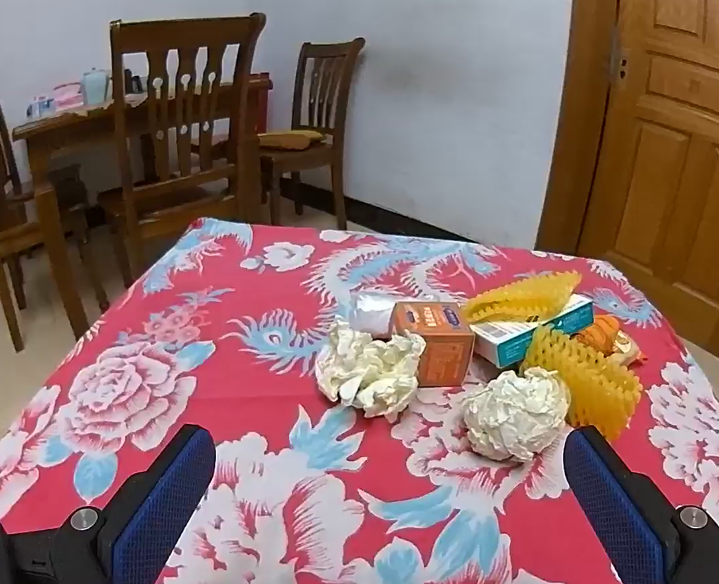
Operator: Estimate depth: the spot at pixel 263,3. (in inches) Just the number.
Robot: 81.0
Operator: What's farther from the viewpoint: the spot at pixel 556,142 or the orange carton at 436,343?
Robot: spot at pixel 556,142
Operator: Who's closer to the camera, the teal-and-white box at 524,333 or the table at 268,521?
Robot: table
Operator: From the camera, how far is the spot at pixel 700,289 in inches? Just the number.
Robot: 46.2
